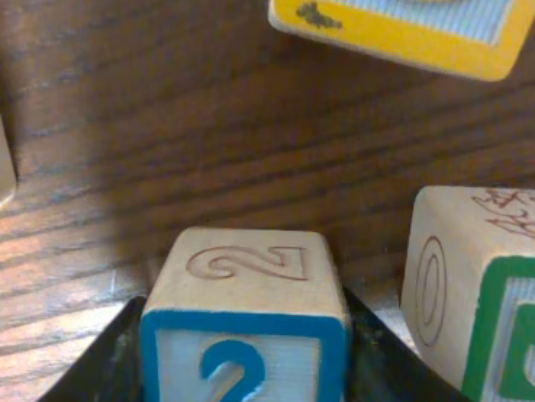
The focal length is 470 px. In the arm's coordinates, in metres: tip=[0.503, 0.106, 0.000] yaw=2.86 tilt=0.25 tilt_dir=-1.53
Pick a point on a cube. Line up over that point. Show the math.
Cube: pixel (244, 324)
Where the gripper would land: (227, 336)
Error right in the image ≈ 0.005 m
Error up in the image ≈ 0.015 m
Image right, in the arm's axes = (cos(yaw), sin(yaw)) = (cos(2.86), sin(2.86)) = (-0.961, 0.278)
Image up, in the arm's axes = (-sin(yaw), cos(yaw)) = (-0.278, -0.961)
Move = error right × image right + error up × image up = 0.005 × (-0.961, 0.278) + 0.015 × (-0.278, -0.961) = (-0.009, -0.013) m
Target = tip + move = (0.503, 0.106) + (-0.009, -0.013) = (0.494, 0.093) m
Distance to move = √((-0.009)² + (-0.013)²) = 0.016 m
Already lined up (within 0.02 m)? 0.016 < 0.02, so yes
